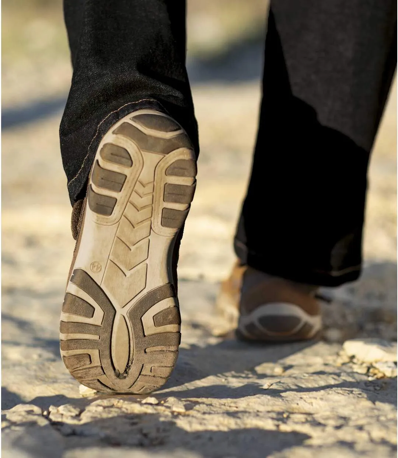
- Tell me which of the spot at pixel (130, 209) and the shoe upper near (269, 306) sits nearer to the lens. Return JSON.
- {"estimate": "spot at pixel (130, 209)"}
- depth from camera for the spot at pixel (9, 377)
Measure in centimeters. Return JSON.
- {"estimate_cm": 90.8}
- The shoe upper near (269, 306) and the brown leather shoe near (128, 256): distance in centimeters? Return JSON.
- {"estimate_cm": 31.1}
- Okay, the brown leather shoe near (128, 256) versus the jeans hem near (297, 270): which one's closer to the camera? Return JSON.
- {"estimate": "brown leather shoe"}
- Estimate how far from the lens the spot at pixel (1, 378) is. Measure in centimeters. Return JSON.
- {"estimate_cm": 90.5}
- How far does the camera sit from the spot at pixel (30, 332) in centimeters? Return JSON.
- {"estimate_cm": 108.1}
- need distance the jeans hem near (297, 270) to the spot at pixel (30, 332)
Measure in centimeters. Return JSON.
- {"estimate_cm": 32.5}
